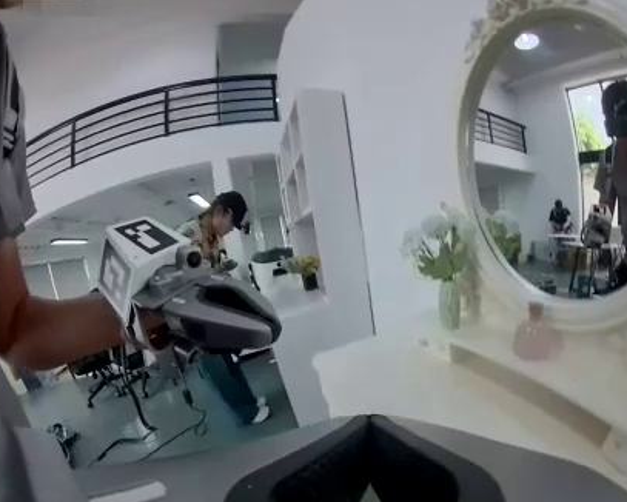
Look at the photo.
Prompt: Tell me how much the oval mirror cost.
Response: The photo can't show what the mirror cost.

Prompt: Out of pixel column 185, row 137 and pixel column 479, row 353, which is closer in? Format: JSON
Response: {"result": "pixel column 479, row 353"}

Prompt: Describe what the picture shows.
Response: A bright white room with a balcony railing, where a person in a dark cap stands behind a hand-held gripper with black-and-white markers, beside a white table with a mirror and a vase of flowers.

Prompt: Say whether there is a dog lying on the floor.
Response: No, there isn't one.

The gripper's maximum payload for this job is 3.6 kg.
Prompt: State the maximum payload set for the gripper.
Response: 3.6 kg

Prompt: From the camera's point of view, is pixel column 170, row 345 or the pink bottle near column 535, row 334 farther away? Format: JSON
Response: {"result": "pink bottle near column 535, row 334"}

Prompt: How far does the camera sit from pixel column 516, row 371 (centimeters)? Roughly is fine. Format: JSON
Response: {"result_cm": 27}

